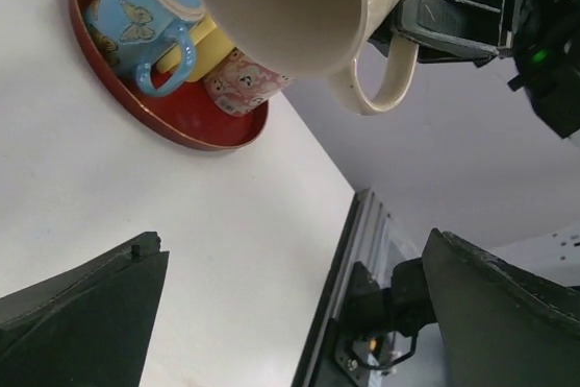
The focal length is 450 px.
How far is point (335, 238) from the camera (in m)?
0.73
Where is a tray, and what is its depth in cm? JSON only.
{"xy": [182, 115], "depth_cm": 55.4}
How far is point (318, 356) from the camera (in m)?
0.57
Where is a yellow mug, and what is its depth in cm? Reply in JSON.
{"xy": [213, 44], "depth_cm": 53.6}
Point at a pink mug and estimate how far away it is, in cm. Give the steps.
Position in the image: (241, 81)
Opposite edges: (224, 60), (263, 101)
Size in pixels = sqrt((263 - 224)**2 + (101 - 60)**2) = 57 px
Real size ~ 7.4 cm
Distance from the camera = focal length * real size / size in pixels = 450 * 7.4 / 57 = 58.4 cm
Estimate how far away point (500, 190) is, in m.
0.85
